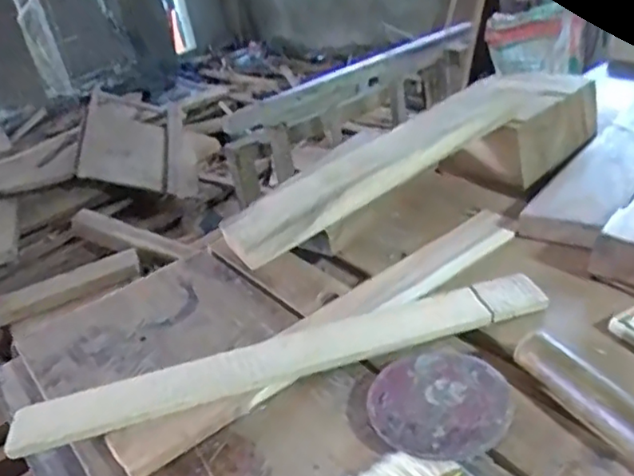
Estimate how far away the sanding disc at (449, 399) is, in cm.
42.5
